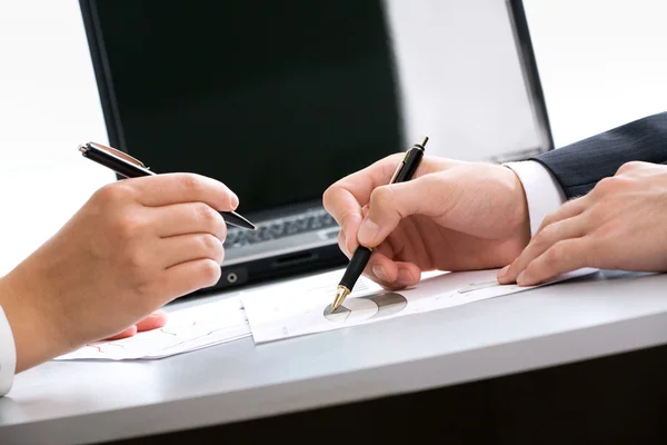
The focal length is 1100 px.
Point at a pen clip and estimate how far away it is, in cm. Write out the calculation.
Pixel: (113, 152)
Edge pixels: (81, 145), (149, 168)
Span in the image = √((149 - 81)² + (168 - 145)²) = 72 px
True span ≈ 4.8 cm
Distance from the camera = focal length · true span / span in the image = 1100 · 4.8 / 72 = 73.3 cm
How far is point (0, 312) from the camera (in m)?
0.660
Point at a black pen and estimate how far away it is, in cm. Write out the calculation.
Pixel: (141, 169)
Edge pixels: (81, 145), (255, 227)
Span in the image = √((255 - 81)² + (227 - 145)²) = 192 px
True span ≈ 12.6 cm
Distance from the camera = focal length · true span / span in the image = 1100 · 12.6 / 192 = 72.2 cm
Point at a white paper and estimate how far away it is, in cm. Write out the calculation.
Pixel: (365, 303)
Edge pixels: (248, 316), (591, 269)
Span in the image = √((591 - 248)² + (316 - 269)²) = 346 px
True span ≈ 22.8 cm
Distance from the camera = focal length · true span / span in the image = 1100 · 22.8 / 346 = 72.5 cm
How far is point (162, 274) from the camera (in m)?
0.678
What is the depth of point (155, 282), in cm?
67.4
